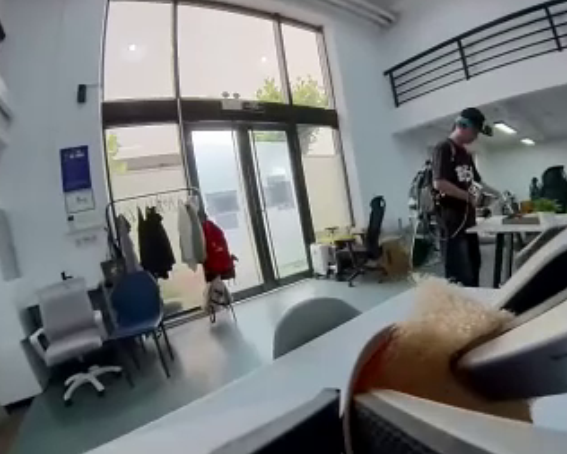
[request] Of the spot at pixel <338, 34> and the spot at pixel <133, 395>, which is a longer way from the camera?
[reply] The spot at pixel <338, 34>
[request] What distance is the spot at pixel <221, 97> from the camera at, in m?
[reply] 3.76 m
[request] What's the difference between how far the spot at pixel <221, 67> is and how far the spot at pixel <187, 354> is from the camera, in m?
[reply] 1.45 m
